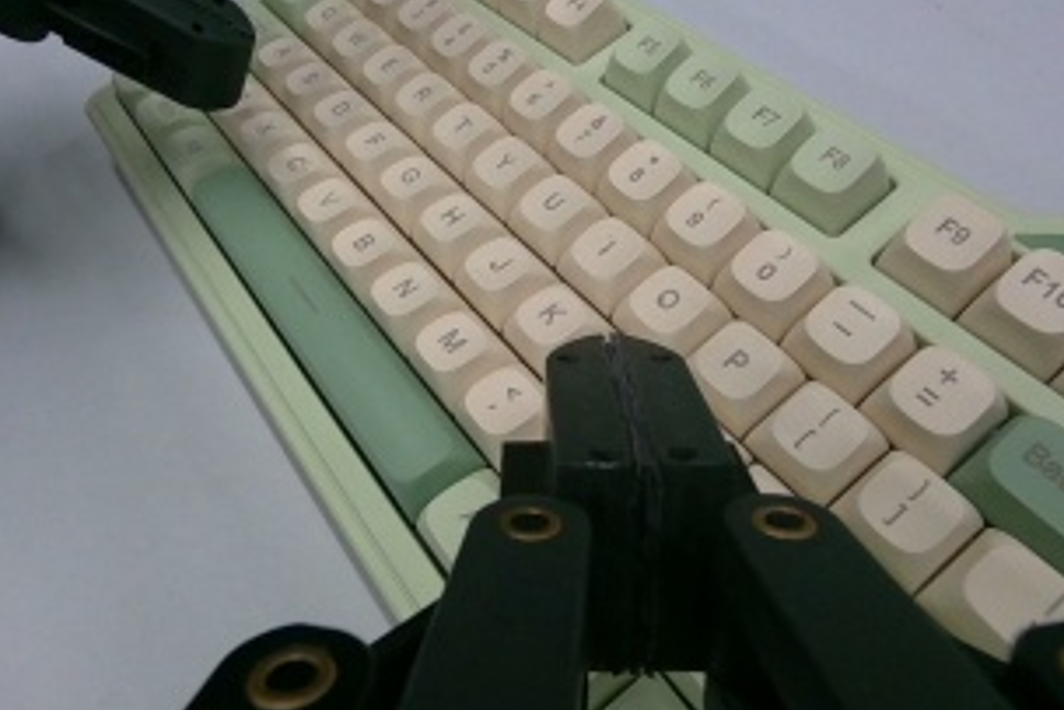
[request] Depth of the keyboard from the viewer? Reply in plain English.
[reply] It's 18 centimetres away.
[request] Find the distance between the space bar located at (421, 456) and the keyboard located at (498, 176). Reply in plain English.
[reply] Looks like 7 centimetres.
